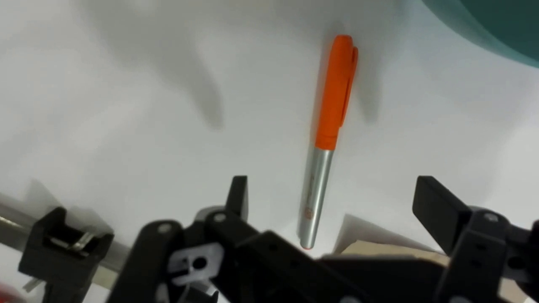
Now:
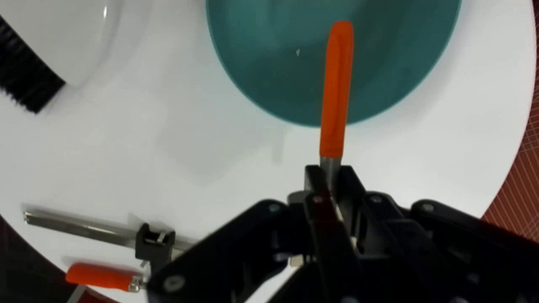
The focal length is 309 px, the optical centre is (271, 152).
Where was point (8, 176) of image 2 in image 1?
out of view
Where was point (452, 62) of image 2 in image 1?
out of view
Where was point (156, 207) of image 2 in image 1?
[91, 181]
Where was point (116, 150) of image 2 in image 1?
[43, 45]
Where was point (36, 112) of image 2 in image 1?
out of view
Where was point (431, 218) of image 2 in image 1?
on the gripper
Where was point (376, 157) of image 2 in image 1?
[488, 178]
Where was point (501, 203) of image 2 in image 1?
hidden
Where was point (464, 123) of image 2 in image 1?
out of view
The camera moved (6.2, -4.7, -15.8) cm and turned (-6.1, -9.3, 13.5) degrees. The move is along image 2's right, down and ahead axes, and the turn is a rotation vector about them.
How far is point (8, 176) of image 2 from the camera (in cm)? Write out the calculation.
Same point in image 1: out of view, so can't triangulate
Estimated depth ~ 35.5 cm
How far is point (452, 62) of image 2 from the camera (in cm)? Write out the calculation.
Same point in image 1: out of view, so can't triangulate
Estimated depth ~ 29.3 cm
